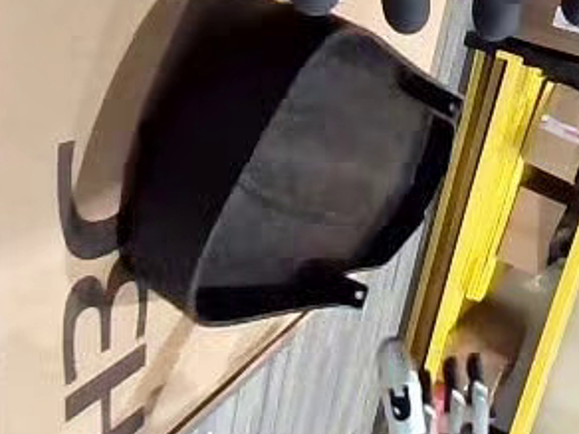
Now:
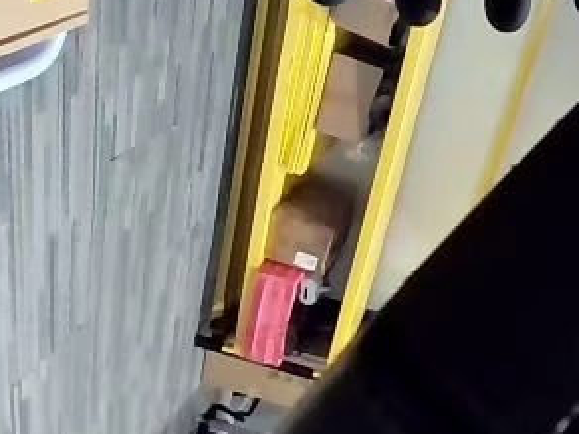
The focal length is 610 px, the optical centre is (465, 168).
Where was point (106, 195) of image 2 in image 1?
[314, 318]
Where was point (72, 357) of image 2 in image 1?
out of view
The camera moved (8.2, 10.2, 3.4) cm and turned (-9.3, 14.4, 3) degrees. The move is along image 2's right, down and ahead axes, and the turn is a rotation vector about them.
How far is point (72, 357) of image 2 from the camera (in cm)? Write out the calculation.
Same point in image 1: out of view, so can't triangulate
Depth by eye ≈ 148.7 cm
